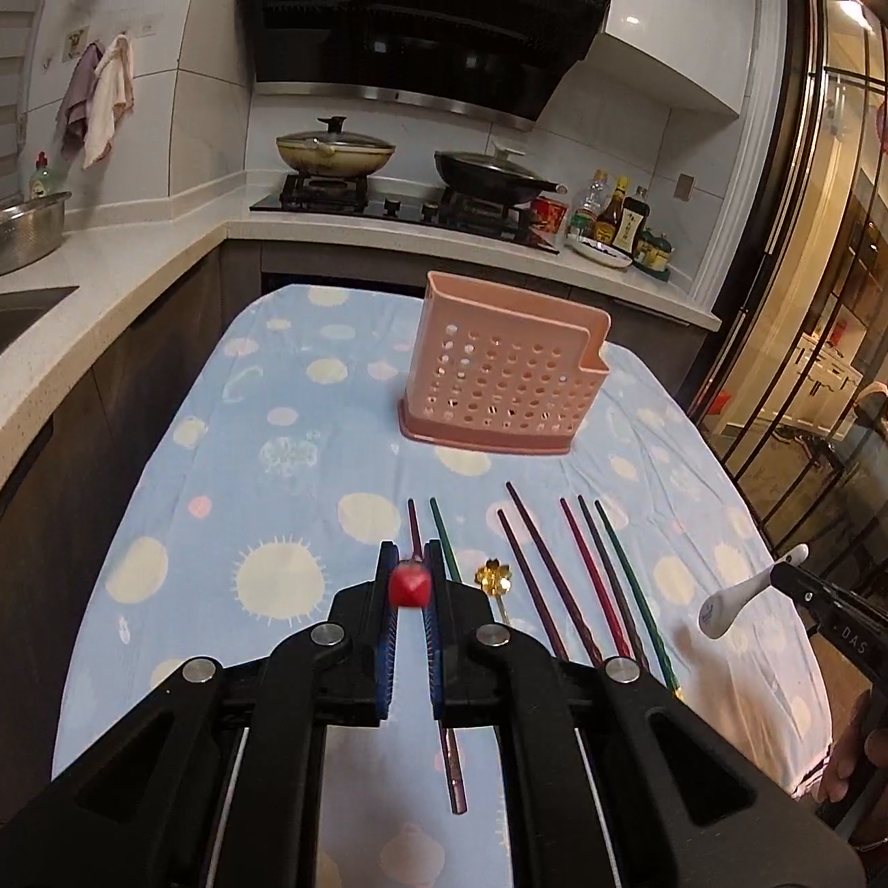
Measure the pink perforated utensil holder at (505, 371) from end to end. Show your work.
Real size: about 16.0 cm
Endpoints: (490, 450), (525, 290)
Size in the image = sqrt((525 - 490)^2 + (450 - 290)^2) = 164 px
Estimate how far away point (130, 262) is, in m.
0.509
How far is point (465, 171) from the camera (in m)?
0.912
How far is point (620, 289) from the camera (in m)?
0.896
